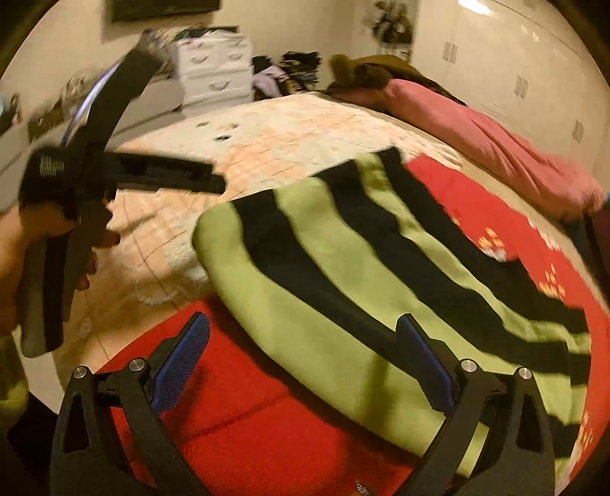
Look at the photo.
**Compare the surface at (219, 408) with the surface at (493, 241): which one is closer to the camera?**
the surface at (219, 408)

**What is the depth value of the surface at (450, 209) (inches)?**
11.4 in

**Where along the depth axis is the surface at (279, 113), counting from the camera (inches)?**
22.3 in

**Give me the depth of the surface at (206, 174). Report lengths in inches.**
4.9 in

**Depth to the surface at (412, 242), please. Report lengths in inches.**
7.6 in

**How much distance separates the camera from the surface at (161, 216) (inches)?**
9.4 in

